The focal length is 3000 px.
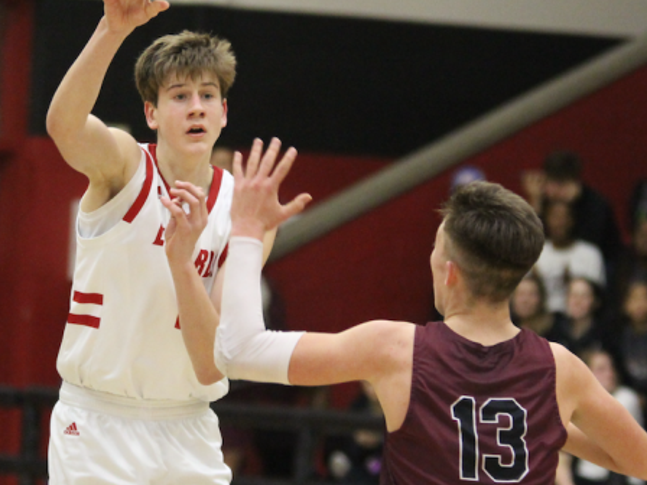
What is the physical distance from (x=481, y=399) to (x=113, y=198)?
7.39ft

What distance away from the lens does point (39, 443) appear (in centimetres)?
1750

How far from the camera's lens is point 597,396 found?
564 cm

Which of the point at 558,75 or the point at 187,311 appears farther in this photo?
the point at 558,75

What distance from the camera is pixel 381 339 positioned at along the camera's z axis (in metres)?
5.47

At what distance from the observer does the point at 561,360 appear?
558 cm

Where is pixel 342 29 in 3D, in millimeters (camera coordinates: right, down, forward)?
(129, -1405, 19824)

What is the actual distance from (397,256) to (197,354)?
12.1m

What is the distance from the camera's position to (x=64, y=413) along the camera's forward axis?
751 cm

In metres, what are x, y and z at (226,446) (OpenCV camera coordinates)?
(-0.55, 1.15, 16.96)

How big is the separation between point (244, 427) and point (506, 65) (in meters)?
5.23

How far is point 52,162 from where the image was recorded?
61.1 feet

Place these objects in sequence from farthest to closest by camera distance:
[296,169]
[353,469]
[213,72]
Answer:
[296,169], [353,469], [213,72]

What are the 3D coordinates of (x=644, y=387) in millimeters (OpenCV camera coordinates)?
(1630, 737, 15342)

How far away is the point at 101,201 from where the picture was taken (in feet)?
24.6

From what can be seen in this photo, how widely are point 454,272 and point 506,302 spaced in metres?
0.12

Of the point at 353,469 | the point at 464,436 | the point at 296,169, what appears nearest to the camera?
the point at 464,436

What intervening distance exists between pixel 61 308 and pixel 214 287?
11767 mm

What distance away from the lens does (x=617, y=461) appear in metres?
5.88

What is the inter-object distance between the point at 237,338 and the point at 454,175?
41.9 feet

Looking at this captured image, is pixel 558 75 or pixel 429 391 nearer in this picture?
pixel 429 391

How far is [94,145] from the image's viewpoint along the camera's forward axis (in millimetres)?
7169
